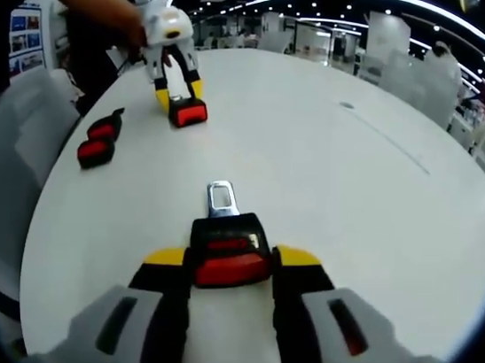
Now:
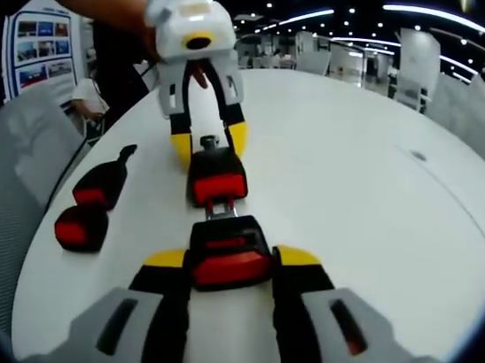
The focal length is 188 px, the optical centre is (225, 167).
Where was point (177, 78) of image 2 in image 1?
[157, 56]
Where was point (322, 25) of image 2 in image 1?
[289, 5]
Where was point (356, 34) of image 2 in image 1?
[324, 15]
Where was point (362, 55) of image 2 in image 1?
[329, 35]
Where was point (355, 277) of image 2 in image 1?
[273, 156]
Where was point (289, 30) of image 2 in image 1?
[255, 10]
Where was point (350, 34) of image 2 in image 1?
[318, 14]
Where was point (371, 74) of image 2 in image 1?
[337, 53]
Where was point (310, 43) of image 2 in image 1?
[276, 23]
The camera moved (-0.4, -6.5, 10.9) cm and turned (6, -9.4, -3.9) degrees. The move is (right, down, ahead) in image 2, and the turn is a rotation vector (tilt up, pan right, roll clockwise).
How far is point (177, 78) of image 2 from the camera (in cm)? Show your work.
Match in image 1: (157, 56)
Lens distortion: too large to triangulate
Depth ≈ 17.4 cm
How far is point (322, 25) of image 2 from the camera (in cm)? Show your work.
Match in image 1: (289, 5)
Lens distortion: too large to triangulate
Depth ≈ 395.8 cm
